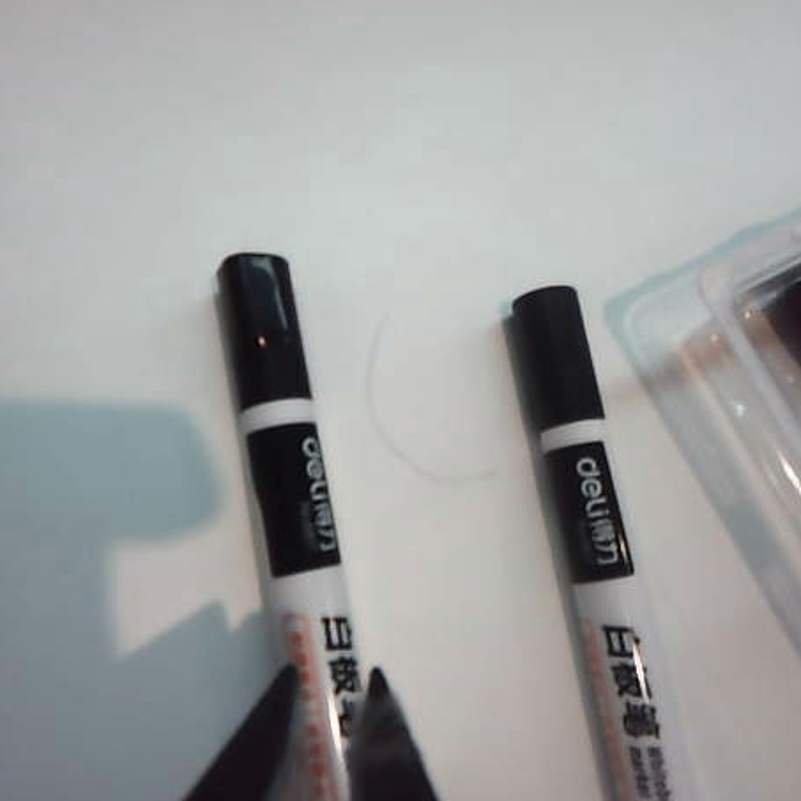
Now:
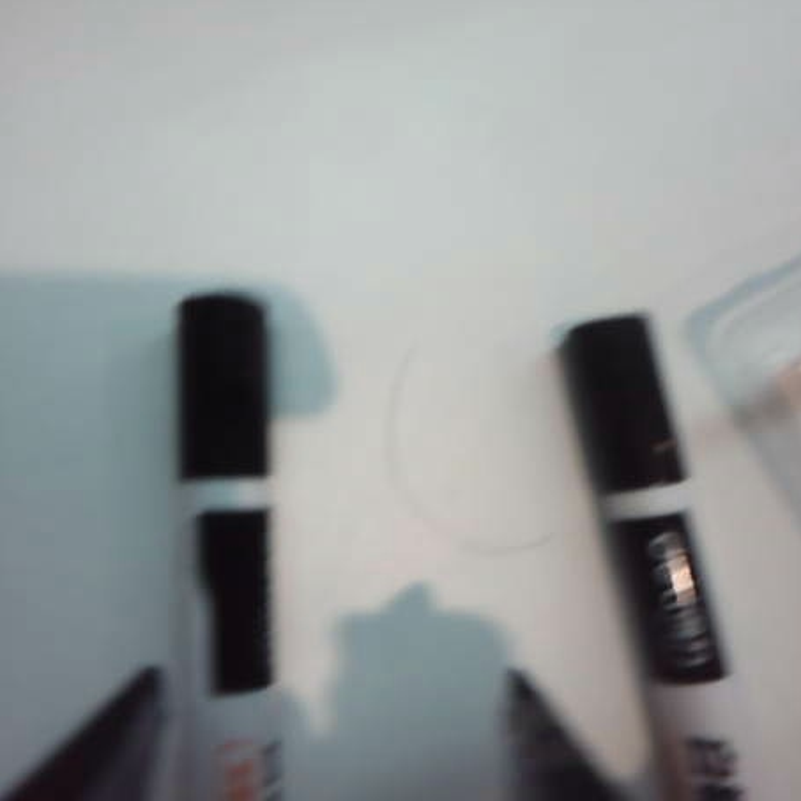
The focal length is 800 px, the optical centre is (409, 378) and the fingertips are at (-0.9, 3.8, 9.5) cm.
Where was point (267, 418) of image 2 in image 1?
[303, 353]
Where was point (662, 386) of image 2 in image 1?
[586, 344]
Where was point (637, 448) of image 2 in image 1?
[566, 391]
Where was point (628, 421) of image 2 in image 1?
[559, 370]
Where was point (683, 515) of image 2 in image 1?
[600, 443]
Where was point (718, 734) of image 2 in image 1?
[625, 622]
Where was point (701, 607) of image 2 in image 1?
[611, 518]
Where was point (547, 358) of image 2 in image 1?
[495, 327]
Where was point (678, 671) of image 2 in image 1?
[594, 568]
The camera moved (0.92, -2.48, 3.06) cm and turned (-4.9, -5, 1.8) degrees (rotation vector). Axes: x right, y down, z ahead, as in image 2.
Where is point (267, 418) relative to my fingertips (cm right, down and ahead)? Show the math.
Same point in image 1: (303, 353)
Lens distortion: small
Without the rotation = (303, 353) rotated by (4.9, 5, -1.8) degrees = (371, 287)
Disparity in y = 287 - 418 = -131 px
Pixels from centre = 287 - 378 = -91 px
Depth = (focal length * move down - pixels from centre * move ahead) / disparity = (800 * (-2.48) - (-91) * 3.06) / (-131) = (-1984 - (-278.46)) / (-131) = -1705.54 / (-131) = 13.0 cm
Right of the camera = (x - centre x) * depth / focal length = (267 - 409) * 13.0 / 800 = -2.3 cm
Down from the camera = (y - centre y) * depth / focal length = (418 - 378) * 13.0 / 800 = 0.7 cm
Offset = (right, down, depth) - fingertips = (-2.3, 0.7, 13.0) - (-0.9, 3.8, 9.5) = (-1.4, -3.1, 3.5) cm
Is that point where the fingertips would close? no
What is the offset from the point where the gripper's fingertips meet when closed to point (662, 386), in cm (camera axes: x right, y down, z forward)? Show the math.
Same point in image 1: (586, 344)
Lens distortion: small
Without the rotation = (586, 344) rotated by (4.9, 5, -1.8) degrees = (660, 267)
Disparity in y = 267 - 386 = -119 px
Pixels from centre = 267 - 378 = -111 px
Depth = (focal length * move down - pixels from centre * move ahead) / disparity = (800 * (-2.48) - (-111) * 3.06) / (-119) = (-1984 - (-339.66)) / (-119) = -1644.34 / (-119) = 13.8 cm
Right of the camera = (x - centre x) * depth / focal length = (662 - 409) * 13.8 / 800 = 4.4 cm
Down from the camera = (y - centre y) * depth / focal length = (386 - 378) * 13.8 / 800 = 0.1 cm
Offset = (right, down, depth) - fingertips = (4.4, 0.1, 13.8) - (-0.9, 3.8, 9.5) = (5.3, -3.7, 4.3) cm
Is that point where the fingertips would close? no
